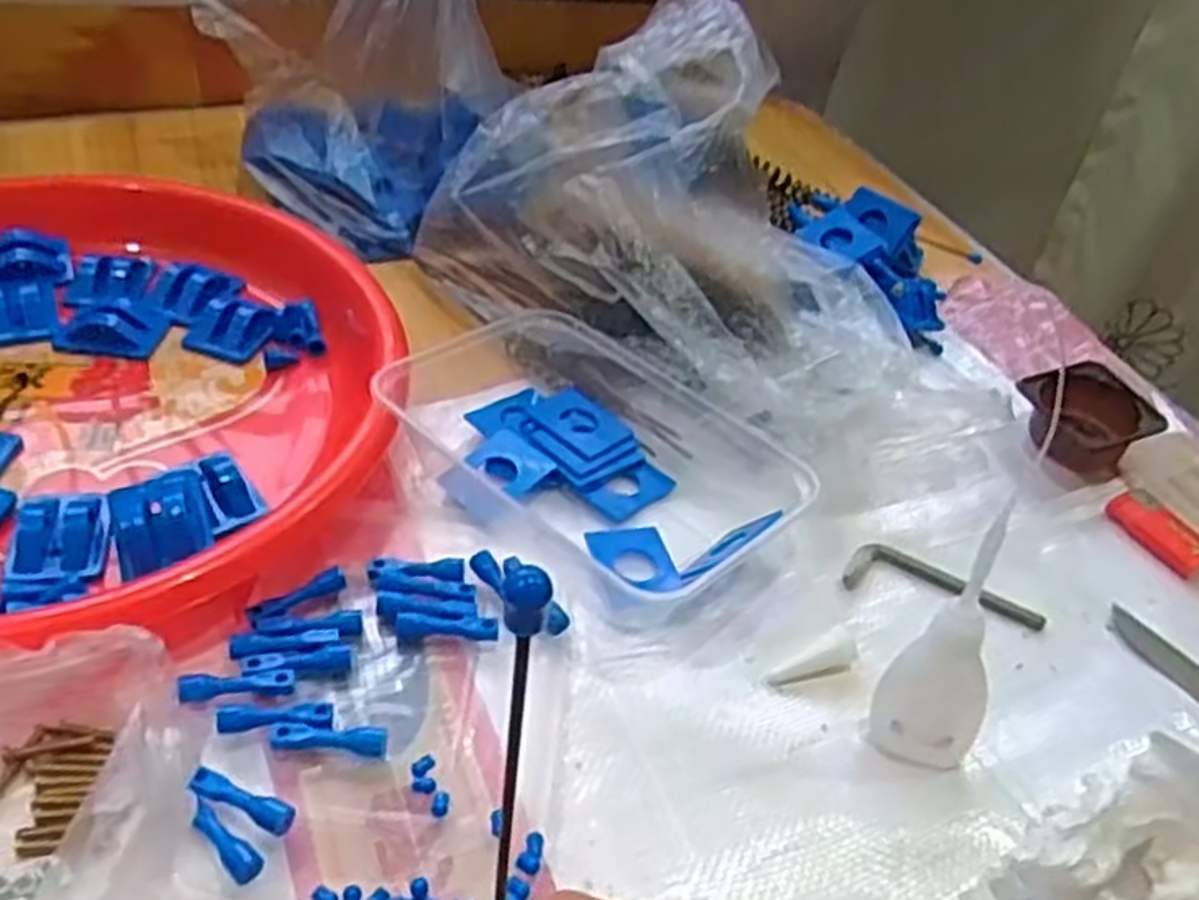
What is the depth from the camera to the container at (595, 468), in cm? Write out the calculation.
Opposite edges: (415, 353), (732, 570)
Real size across the view ≈ 16.7 cm
Size in the image = √((732 − 415)² + (570 − 353)²) = 384 px
Focal length ≈ 1060 px
Distance from the camera = focal length × real size / size in the image = 1060 × 16.7 / 384 = 46.1 cm
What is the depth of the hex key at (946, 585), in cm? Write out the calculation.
Opposite edges: (843, 572), (1044, 616)
Real size across the view ≈ 8.6 cm
Size in the image = √((1044 − 843)² + (616 − 572)²) = 206 px
Distance from the camera = focal length × real size / size in the image = 1060 × 8.6 / 206 = 44.3 cm
